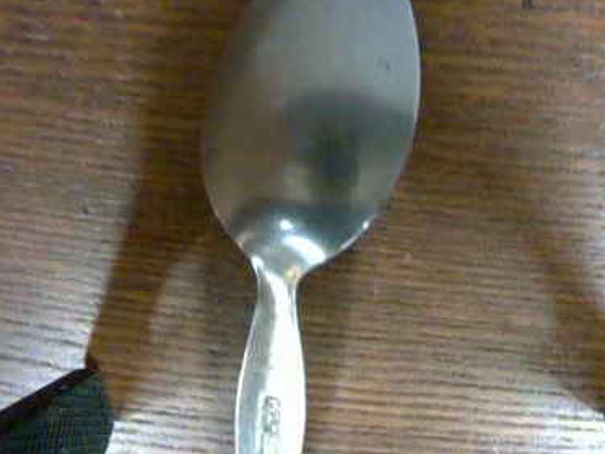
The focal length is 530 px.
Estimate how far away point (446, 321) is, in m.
0.09
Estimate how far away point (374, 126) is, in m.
0.07
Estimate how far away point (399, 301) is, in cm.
9.1
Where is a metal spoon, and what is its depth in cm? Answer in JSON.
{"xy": [313, 109], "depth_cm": 7.3}
